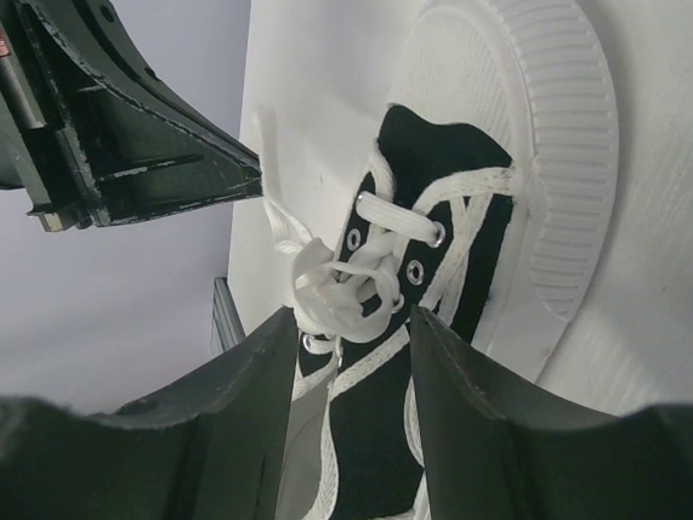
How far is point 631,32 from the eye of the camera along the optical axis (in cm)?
13.4

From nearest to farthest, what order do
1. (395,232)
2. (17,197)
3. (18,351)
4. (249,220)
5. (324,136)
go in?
1. (395,232)
2. (324,136)
3. (249,220)
4. (17,197)
5. (18,351)

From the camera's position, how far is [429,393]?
0.10 m

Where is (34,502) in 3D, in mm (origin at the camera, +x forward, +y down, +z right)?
(33, 17, -21)

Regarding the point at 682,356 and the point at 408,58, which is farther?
the point at 408,58

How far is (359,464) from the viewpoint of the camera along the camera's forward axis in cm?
16.9

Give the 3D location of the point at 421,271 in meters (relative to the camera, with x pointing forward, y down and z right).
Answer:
(0.158, 0.004, 0.025)

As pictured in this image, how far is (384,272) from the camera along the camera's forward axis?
170 millimetres

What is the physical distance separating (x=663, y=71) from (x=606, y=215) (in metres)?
0.04

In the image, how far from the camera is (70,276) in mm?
696

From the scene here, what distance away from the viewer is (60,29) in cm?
19.4

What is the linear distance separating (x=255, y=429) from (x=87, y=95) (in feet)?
0.63

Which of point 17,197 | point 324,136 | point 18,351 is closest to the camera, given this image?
point 324,136

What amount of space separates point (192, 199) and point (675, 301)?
0.20 meters

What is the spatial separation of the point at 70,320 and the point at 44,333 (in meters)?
0.04

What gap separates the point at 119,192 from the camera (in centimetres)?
22.9

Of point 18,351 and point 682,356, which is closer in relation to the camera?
point 682,356

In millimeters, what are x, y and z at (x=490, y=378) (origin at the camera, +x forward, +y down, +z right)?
(87, 22, 27)

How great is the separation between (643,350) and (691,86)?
72 mm

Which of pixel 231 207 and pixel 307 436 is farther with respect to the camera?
pixel 231 207

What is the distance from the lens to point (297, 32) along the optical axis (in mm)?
401

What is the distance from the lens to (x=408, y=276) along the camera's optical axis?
164 mm

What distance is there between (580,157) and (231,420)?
0.12 m
